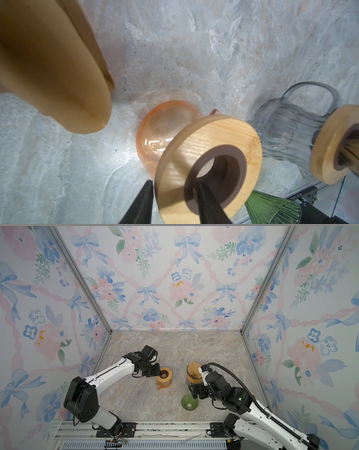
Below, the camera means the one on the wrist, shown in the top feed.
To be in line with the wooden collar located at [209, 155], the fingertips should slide 0.025m to the right.
